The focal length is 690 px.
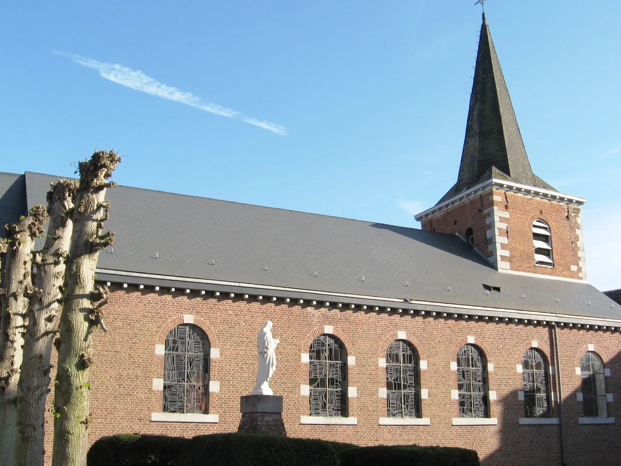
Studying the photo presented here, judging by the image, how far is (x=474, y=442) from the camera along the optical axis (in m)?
20.5

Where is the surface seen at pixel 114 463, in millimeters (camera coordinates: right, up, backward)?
(-3609, -4244, -12612)

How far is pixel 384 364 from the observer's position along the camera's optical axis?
1977cm

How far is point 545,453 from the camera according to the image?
70.9ft

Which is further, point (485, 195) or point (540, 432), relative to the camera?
point (485, 195)

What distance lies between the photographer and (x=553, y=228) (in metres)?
27.0

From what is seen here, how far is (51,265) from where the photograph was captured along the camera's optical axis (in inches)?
401

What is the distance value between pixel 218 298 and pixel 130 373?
116 inches

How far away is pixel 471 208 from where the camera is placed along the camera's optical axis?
27027 mm

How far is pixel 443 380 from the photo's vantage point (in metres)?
20.5

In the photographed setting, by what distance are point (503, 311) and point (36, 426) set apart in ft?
52.0

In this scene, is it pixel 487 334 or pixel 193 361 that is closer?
pixel 193 361

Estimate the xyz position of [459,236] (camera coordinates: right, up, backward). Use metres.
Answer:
(5.85, -0.14, -27.32)

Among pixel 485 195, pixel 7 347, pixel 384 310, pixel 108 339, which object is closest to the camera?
pixel 7 347

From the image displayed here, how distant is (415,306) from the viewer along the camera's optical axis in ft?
66.9

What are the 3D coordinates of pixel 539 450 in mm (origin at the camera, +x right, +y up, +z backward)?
(7093, -6736, -21531)

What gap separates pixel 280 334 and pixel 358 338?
2405 mm

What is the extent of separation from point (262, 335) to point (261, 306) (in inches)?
179

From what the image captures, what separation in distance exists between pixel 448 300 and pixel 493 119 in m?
10.7

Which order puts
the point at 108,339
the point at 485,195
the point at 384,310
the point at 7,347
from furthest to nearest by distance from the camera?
the point at 485,195 > the point at 384,310 > the point at 108,339 > the point at 7,347

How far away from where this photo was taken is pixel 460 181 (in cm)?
2859

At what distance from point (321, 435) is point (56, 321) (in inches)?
387

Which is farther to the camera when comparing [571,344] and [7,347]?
[571,344]
